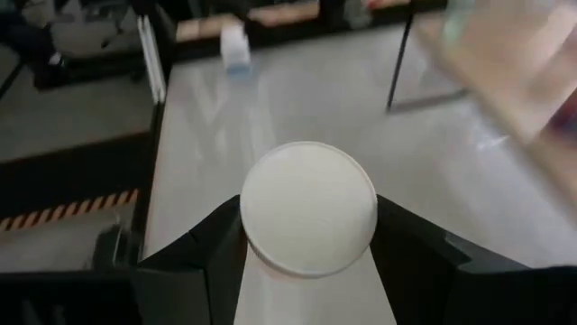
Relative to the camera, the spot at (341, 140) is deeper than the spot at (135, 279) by 41.1 cm.
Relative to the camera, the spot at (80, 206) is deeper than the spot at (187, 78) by 94.0 cm.
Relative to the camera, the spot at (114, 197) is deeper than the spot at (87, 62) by 90.3 cm.
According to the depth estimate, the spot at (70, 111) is 211.0 cm from the camera.
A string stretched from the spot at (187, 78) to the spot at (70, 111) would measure 205.2 cm.
